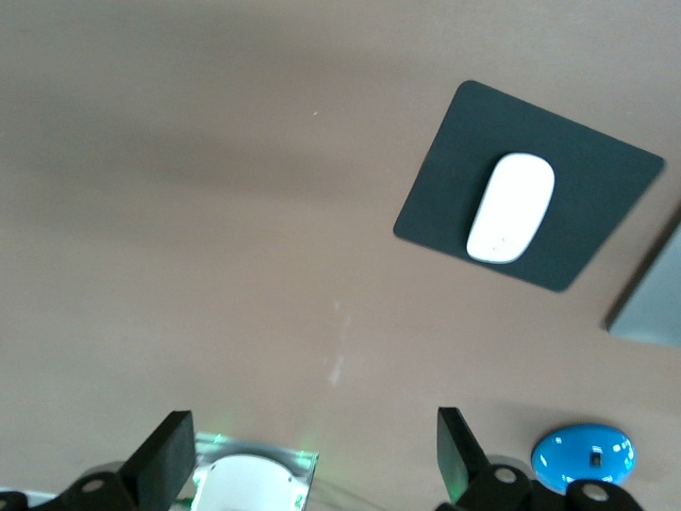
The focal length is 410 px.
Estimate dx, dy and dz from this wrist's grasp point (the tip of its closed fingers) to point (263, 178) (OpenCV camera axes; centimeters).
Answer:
(-6.8, -14.2, 23.8)

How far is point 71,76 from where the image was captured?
14.23 inches

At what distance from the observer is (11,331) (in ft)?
1.780

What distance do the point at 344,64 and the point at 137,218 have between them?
267 millimetres

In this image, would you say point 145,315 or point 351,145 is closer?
point 351,145

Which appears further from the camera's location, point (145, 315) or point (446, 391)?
point (446, 391)

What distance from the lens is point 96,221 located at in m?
0.441

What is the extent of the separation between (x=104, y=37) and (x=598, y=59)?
0.407m

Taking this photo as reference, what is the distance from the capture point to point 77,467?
0.720 m

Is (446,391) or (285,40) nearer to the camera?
(285,40)

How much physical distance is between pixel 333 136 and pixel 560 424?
0.503 meters

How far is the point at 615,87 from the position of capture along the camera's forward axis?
34.0 cm

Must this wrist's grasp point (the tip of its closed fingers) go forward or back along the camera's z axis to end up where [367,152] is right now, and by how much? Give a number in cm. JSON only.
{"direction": "forward", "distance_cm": 21.9}

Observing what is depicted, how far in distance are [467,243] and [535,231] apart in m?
0.071

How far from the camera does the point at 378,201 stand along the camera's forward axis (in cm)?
40.9

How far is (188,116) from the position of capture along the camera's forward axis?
375 mm

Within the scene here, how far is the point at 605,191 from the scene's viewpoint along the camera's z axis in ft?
1.273

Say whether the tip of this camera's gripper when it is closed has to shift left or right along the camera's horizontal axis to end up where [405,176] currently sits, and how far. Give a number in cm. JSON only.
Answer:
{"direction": "right", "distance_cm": 6.9}

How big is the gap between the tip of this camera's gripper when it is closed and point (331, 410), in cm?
45.0

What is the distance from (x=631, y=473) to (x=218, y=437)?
2.080 ft

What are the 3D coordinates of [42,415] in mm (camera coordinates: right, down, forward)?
(-473, 244, 640)

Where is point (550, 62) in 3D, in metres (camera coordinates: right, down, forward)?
(0.168, -0.161, 0.333)

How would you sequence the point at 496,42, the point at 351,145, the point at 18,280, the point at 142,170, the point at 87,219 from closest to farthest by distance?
the point at 496,42
the point at 351,145
the point at 142,170
the point at 87,219
the point at 18,280

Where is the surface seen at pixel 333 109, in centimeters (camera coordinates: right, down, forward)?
(-0.9, -13.3, 36.3)

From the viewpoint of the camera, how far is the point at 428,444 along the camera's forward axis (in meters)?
0.617

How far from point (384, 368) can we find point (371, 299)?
11.5 cm

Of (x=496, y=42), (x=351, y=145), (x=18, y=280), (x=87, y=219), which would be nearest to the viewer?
(x=496, y=42)
